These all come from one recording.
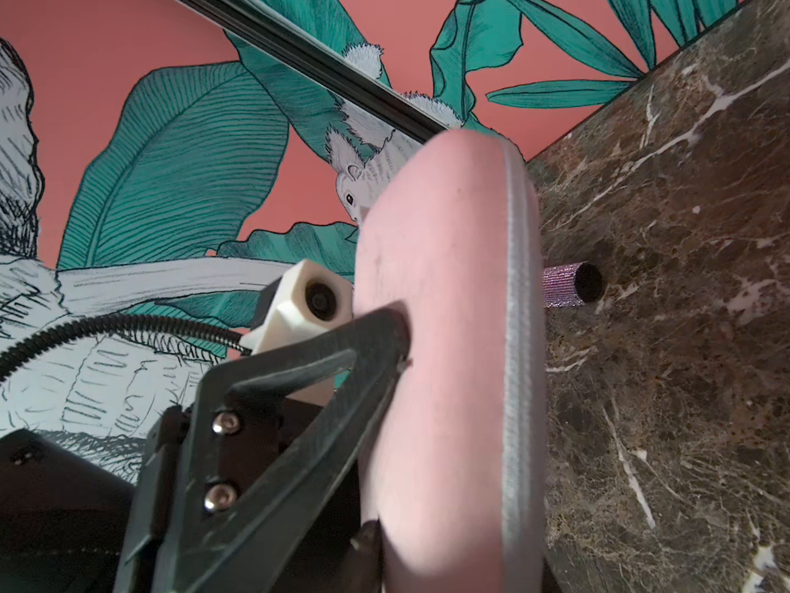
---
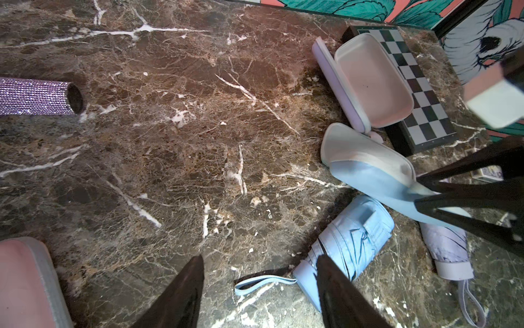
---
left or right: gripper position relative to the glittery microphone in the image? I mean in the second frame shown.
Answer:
Right
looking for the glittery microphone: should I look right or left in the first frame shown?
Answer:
Right
